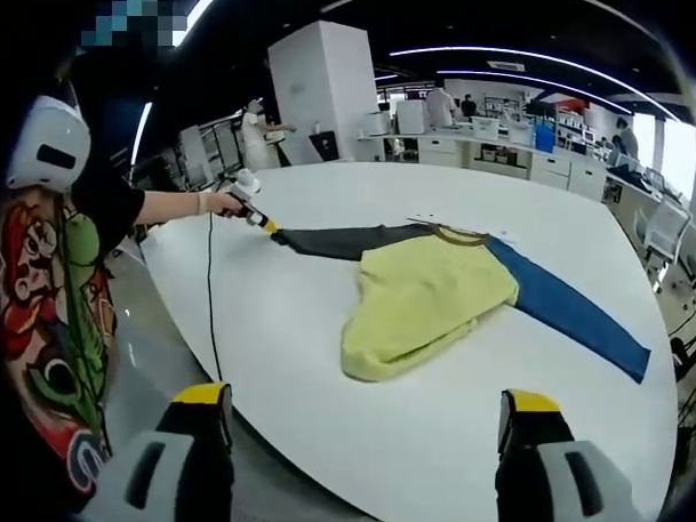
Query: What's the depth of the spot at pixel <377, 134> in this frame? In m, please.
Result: About 2.481 m.
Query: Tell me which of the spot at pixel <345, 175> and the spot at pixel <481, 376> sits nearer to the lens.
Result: The spot at pixel <481, 376>.
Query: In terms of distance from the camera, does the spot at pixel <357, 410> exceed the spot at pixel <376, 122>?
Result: No.
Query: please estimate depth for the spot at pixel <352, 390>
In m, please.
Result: About 0.276 m.
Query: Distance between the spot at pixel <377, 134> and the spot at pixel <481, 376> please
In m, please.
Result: About 2.758 m.
